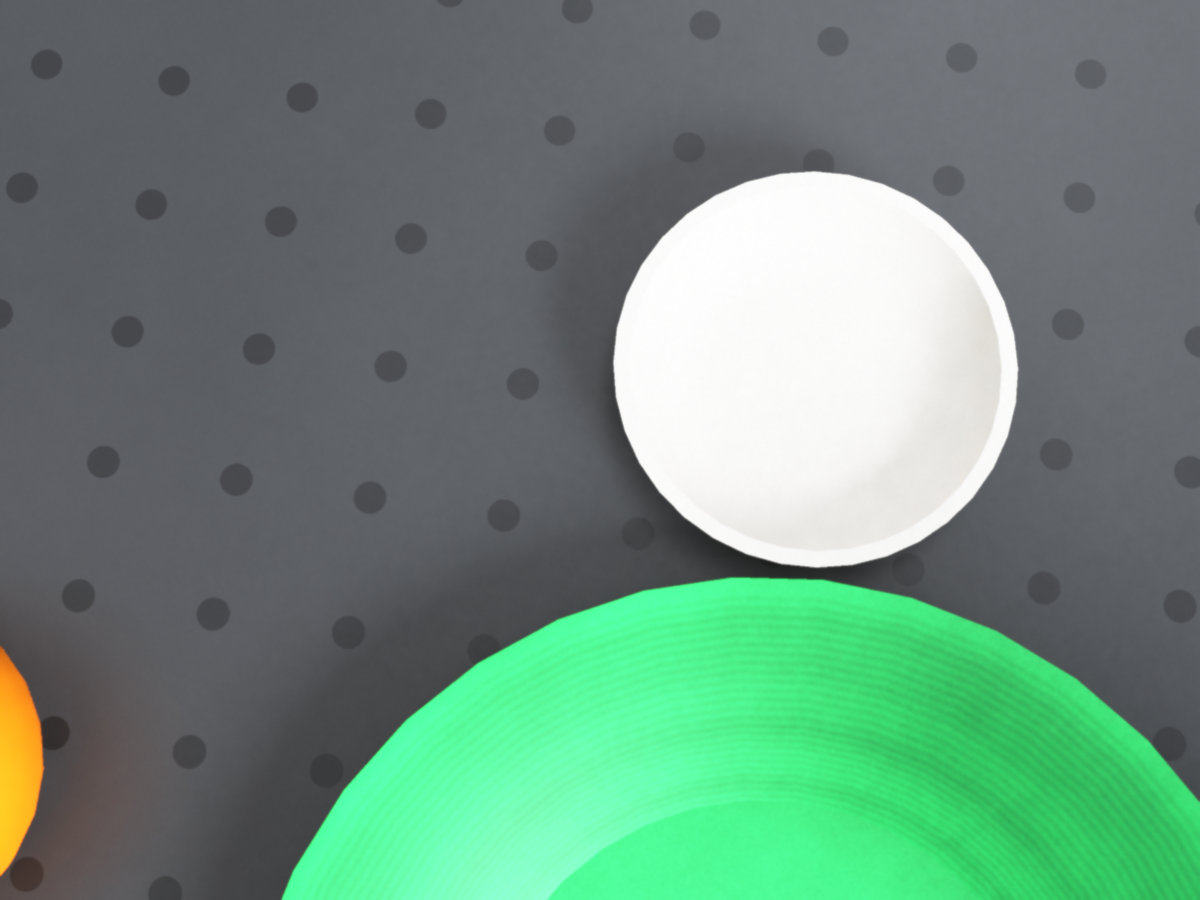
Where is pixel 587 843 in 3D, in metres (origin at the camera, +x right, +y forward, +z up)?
(-0.002, 0.315, -0.076)

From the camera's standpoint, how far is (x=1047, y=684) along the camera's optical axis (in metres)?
0.31

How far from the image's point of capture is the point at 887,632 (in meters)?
0.31

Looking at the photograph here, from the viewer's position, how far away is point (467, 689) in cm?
30.7

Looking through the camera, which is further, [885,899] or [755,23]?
[755,23]

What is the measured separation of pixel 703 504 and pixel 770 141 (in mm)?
82

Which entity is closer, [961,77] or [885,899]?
[885,899]

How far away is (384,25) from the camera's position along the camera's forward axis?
34.8 centimetres

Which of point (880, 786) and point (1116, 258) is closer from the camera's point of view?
point (880, 786)

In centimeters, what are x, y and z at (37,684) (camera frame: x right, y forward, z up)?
(-11.2, 32.5, -4.7)

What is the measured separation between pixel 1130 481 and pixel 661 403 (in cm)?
9.7

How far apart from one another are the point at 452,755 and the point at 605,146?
13.0 cm

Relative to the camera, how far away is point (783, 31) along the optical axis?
1.140ft

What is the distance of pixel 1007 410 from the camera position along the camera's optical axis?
0.32 meters

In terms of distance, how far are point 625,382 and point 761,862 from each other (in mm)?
97

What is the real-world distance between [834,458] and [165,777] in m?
0.15

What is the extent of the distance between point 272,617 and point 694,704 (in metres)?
0.09

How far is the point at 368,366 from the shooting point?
0.34 metres

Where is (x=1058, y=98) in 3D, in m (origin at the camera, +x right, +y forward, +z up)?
(0.097, 0.345, 0.075)

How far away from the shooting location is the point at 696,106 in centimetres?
34.5

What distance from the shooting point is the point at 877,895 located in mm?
315
